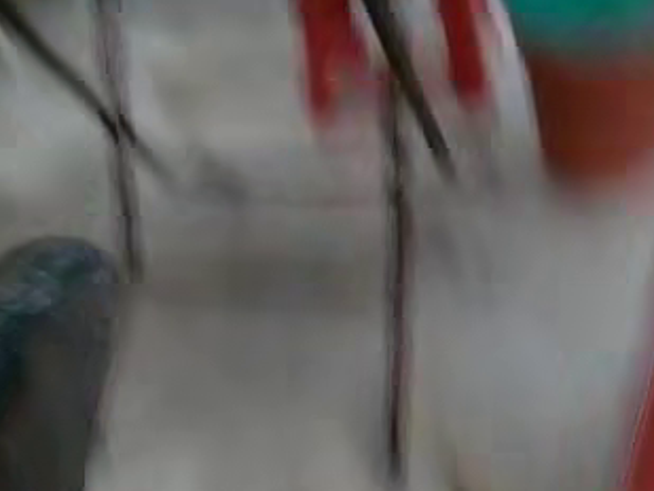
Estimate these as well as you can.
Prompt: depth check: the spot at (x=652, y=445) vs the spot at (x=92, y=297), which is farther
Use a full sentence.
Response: From the camera's viewpoint, the farther of the spot at (x=652, y=445) and the spot at (x=92, y=297) is the spot at (x=652, y=445).

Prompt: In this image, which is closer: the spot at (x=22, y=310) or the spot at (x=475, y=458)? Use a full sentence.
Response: Between the spot at (x=22, y=310) and the spot at (x=475, y=458), the one that comes first in depth is the spot at (x=22, y=310).

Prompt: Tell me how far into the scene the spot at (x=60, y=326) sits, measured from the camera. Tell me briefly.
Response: The depth at the spot at (x=60, y=326) is 7.8 centimeters.

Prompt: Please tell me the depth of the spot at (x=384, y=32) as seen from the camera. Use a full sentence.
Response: In this image, the depth of the spot at (x=384, y=32) is roughly 87.0 centimeters.

